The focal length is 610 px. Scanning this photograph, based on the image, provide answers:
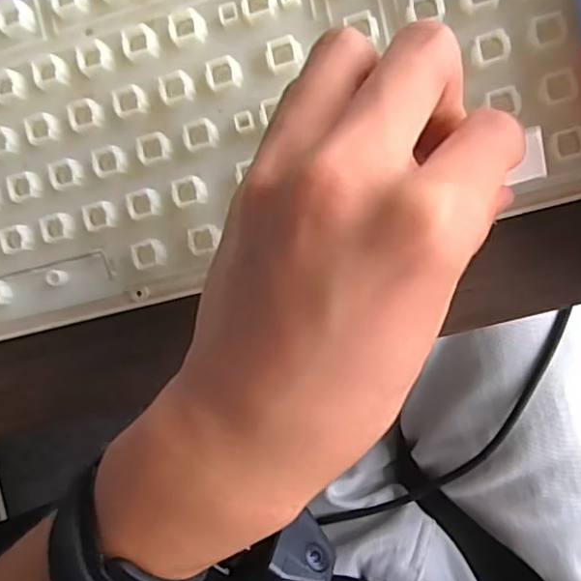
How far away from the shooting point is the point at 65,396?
0.268m

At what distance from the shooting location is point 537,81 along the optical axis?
22.1 centimetres

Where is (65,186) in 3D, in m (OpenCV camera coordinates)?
(-0.089, -0.038, 0.252)

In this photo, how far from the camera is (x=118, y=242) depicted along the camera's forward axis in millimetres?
251

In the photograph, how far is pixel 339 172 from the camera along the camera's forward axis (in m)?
0.145

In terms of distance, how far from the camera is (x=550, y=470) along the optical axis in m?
0.325

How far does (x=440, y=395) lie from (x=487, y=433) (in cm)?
3.4

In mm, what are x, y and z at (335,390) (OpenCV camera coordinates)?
(12, 27, 153)

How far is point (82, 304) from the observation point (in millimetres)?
258

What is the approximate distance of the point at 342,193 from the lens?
0.144 meters

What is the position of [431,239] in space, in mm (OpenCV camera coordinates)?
(32, -10, 141)

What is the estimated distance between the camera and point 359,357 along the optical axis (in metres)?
0.150

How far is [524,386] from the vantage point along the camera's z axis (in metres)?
0.329
